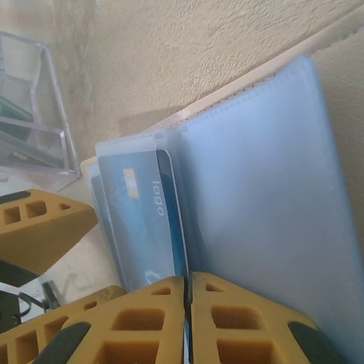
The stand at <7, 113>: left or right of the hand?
left
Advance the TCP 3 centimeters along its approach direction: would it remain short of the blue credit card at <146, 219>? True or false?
false
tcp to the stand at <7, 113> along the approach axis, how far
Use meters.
0.118 meters
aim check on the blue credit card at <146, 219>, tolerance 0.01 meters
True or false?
false
